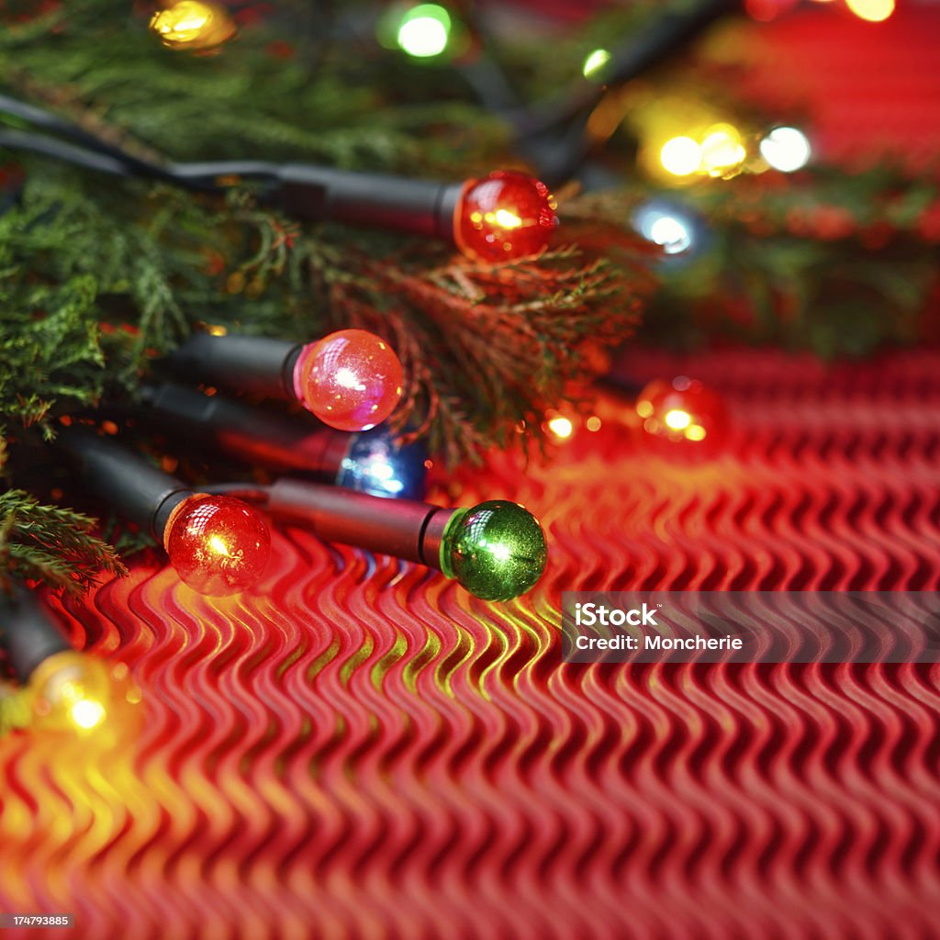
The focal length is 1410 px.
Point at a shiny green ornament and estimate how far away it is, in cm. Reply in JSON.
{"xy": [494, 550], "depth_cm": 23.9}
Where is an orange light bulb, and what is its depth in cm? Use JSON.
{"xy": [82, 696], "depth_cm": 21.3}
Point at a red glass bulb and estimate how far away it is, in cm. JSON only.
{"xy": [349, 380], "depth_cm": 24.5}
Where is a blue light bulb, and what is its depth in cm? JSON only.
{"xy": [384, 466], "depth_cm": 26.9}
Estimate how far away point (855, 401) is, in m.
0.344
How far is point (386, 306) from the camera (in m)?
0.286
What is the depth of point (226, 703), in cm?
23.3
